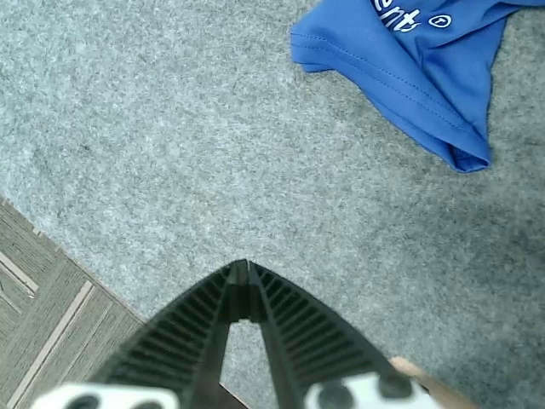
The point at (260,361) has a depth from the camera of 264 millimeters.
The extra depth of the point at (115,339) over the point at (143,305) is 767 millimeters.
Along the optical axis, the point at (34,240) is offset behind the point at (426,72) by 868 millimeters.
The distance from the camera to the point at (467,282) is 235 millimeters.
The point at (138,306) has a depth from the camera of 288 millimeters.
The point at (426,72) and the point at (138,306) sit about 254 millimeters from each other.
